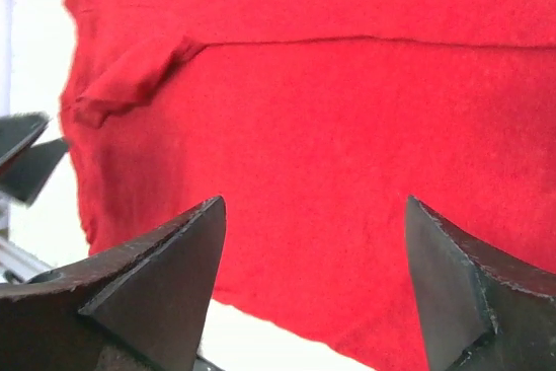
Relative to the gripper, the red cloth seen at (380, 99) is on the right.
